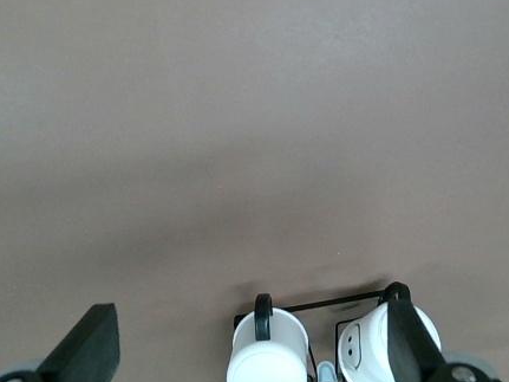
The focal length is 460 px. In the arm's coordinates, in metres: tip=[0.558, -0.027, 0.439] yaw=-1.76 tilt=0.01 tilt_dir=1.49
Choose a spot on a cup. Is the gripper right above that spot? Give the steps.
Cup: pixel (266, 376)
Where the gripper would land: (277, 148)
Gap right in the image ≈ -0.011 m
Gap up in the image ≈ -0.225 m
Image right, in the arm's axes = (cos(yaw), sin(yaw)) = (cos(-1.76), sin(-1.76)) = (-0.188, -0.982)
Image up, in the arm's axes = (-sin(yaw), cos(yaw)) = (0.982, -0.188)
Move = gap right × image right + gap up × image up = -0.011 × (-0.188, -0.982) + (-0.225) × (0.982, -0.188) = (-0.219, 0.053) m
New position = tip + move = (0.558, -0.027) + (-0.219, 0.053) = (0.339, 0.026) m
Distance to move = √((-0.219)² + 0.053²) = 0.225 m
Lined up (within 0.02 m)? 0.225 ≥ 0.02, so no
